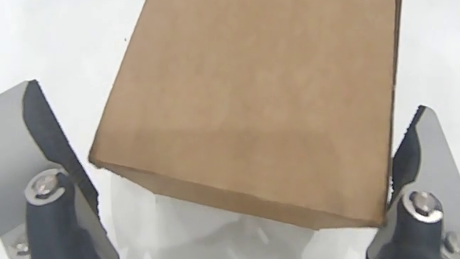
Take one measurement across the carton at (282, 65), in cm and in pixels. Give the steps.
Real span ≈ 8.4 cm
Opposite edges: (132, 32), (394, 91)
Span in the image = √((394 - 132)² + (91 - 32)²) = 269 px
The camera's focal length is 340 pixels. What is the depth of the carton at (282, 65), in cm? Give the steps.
Depth = focal length · real span / span in the image = 340 · 8.4 / 269 = 10.6 cm
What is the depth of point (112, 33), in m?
0.199
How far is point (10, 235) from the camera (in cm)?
8.1
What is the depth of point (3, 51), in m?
0.194
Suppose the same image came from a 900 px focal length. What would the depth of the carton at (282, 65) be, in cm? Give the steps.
Depth = focal length · real span / span in the image = 900 · 8.4 / 269 = 28.1 cm
